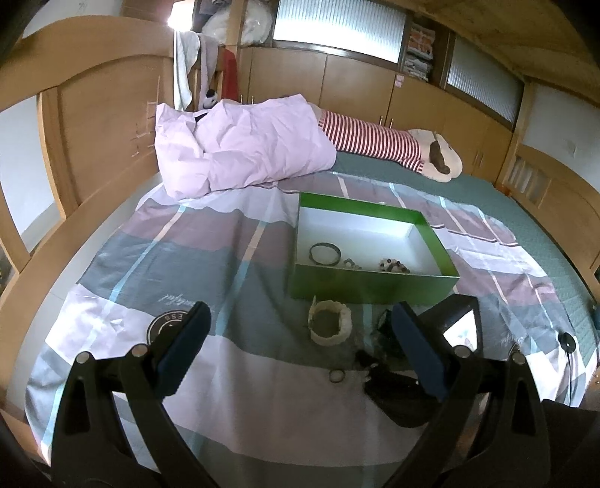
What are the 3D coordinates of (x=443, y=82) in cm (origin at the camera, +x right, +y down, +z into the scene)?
(85.2, -92.7, 93.3)

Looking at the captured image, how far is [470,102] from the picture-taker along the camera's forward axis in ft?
3.18

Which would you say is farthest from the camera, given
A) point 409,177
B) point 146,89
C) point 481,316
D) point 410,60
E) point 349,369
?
point 410,60

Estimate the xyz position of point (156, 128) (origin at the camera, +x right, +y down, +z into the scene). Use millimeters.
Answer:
(-369, -281, 457)

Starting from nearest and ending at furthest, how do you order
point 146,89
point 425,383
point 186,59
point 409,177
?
point 425,383 < point 146,89 < point 186,59 < point 409,177

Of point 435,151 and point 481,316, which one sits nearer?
point 481,316

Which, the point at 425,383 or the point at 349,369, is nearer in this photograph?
the point at 425,383

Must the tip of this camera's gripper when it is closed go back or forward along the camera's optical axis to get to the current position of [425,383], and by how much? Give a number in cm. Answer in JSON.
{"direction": "back", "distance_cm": 6.3}

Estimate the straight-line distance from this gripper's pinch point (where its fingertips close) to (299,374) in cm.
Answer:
16.7

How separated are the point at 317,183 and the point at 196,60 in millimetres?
589

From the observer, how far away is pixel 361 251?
437 millimetres

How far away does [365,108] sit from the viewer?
1060 mm

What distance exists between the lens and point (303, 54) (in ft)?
2.92

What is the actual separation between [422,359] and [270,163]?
0.56m

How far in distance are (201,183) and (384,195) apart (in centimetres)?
51.6

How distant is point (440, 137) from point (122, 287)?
1.32 m

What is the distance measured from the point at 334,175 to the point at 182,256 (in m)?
0.53

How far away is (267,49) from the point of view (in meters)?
0.87

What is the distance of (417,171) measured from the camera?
923 mm

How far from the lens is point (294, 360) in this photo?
0.25 m

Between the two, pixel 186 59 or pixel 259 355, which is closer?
pixel 259 355

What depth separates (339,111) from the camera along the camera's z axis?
1.08 metres

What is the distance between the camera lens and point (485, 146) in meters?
1.10

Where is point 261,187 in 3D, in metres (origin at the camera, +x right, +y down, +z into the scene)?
(-0.097, -0.129, 0.573)

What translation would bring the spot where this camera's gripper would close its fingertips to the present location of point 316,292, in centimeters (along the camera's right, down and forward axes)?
(2.3, 4.2, 19.2)

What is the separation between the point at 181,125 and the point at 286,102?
0.37 meters

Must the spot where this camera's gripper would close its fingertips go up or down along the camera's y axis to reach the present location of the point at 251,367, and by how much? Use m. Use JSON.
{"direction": "down", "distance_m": 0.117}
